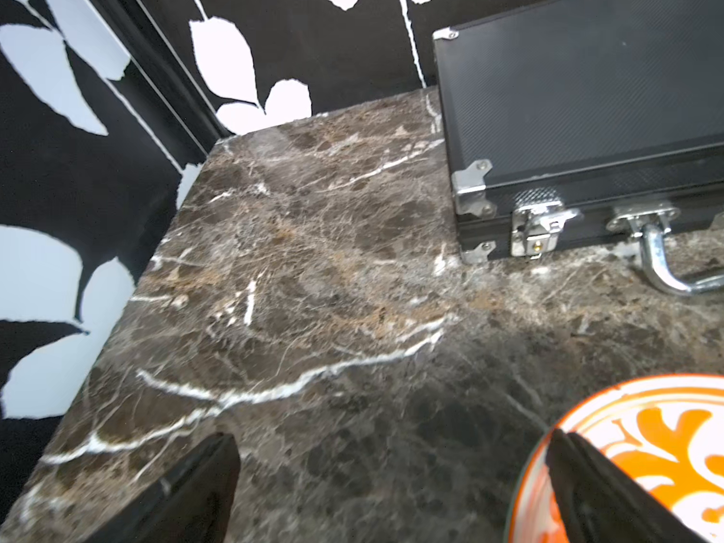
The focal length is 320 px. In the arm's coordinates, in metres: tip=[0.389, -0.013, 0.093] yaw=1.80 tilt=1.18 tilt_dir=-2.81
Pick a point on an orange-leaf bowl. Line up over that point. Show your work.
Orange-leaf bowl: at (717, 473)
Where the gripper would land: (432, 487)
Offset right in the picture ≈ 0.096 m
Offset up in the picture ≈ -0.005 m (measured parallel to the ground, though from here the point appears above the landing spot)
Picture right, in the arm's axes = (cos(yaw), sin(yaw)) = (cos(1.80), sin(1.80)) = (-0.227, 0.974)
Picture up, in the arm's axes = (-sin(yaw), cos(yaw)) = (-0.974, -0.227)
Move = offset right · picture right + offset up · picture up = 0.096 · (-0.227, 0.974) + (-0.005) · (-0.974, -0.227) = (-0.017, 0.095) m
Target = tip + move = (0.389, -0.013) + (-0.017, 0.095) = (0.372, 0.082) m
Distance to move = √((-0.017)² + 0.095²) = 0.097 m
Lined up before the move (within 0.02 m)? 0.097 ≥ 0.02, so no
